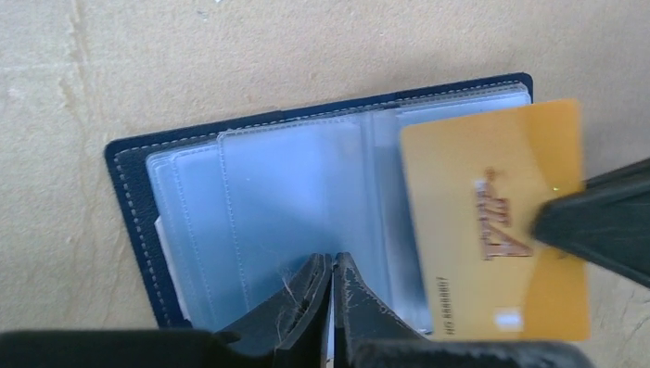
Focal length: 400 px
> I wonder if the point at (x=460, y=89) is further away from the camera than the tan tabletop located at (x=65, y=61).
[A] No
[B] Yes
B
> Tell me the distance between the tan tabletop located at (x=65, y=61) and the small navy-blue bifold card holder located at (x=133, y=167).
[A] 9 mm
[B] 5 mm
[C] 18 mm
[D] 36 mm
D
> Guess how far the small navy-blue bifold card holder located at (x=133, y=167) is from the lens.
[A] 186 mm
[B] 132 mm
B
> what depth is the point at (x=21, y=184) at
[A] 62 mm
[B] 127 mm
B
